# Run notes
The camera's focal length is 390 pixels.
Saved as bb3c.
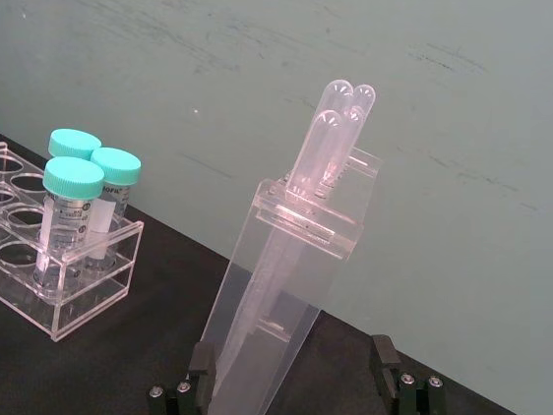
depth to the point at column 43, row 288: 267 mm
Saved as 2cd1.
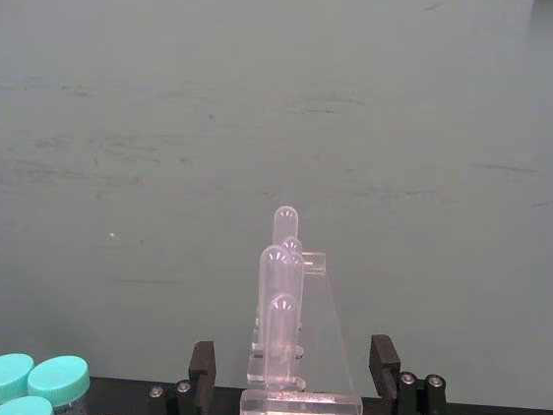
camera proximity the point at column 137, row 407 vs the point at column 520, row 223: the point at column 137, row 407
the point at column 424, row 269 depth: 635 mm
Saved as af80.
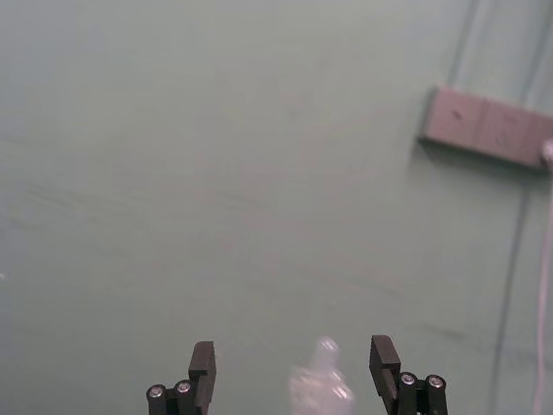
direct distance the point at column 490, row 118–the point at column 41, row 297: 802 mm
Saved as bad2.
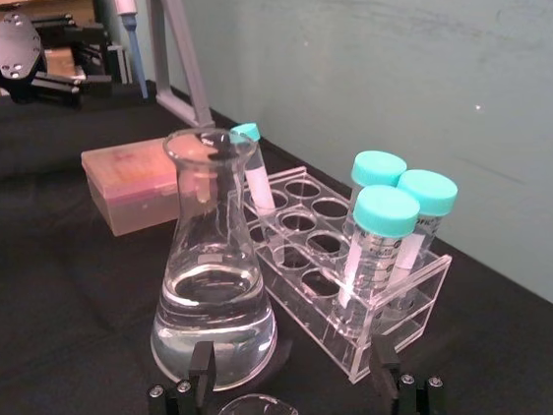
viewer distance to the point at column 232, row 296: 219 mm
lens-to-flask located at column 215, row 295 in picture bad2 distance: 215 mm
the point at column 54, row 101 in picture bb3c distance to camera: 791 mm
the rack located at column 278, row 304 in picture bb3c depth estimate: 172 mm
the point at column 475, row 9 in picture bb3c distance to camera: 513 mm
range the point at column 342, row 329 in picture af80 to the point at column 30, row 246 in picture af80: 546 mm
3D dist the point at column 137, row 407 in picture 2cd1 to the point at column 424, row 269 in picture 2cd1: 472 mm
